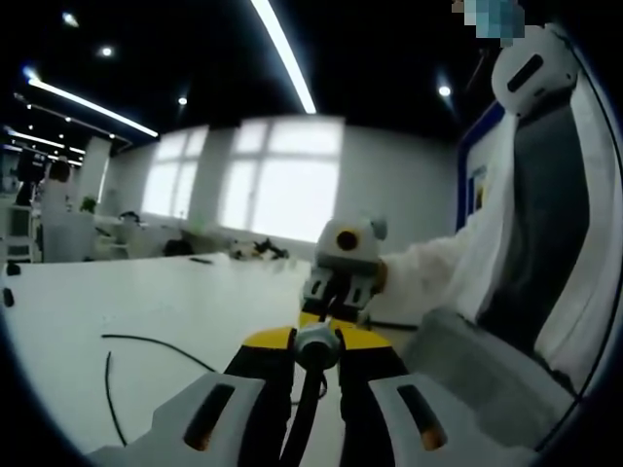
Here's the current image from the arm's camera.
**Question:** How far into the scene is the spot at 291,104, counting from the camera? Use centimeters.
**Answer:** 257.4 centimeters

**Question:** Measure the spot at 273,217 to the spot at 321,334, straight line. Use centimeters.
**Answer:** 260.0 centimeters

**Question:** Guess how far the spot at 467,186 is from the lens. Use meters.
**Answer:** 1.958 meters

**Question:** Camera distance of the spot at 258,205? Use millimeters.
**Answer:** 2649 millimeters

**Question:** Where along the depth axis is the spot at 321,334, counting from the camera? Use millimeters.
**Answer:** 88 millimeters

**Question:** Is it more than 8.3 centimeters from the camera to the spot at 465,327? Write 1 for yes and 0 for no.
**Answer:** 1

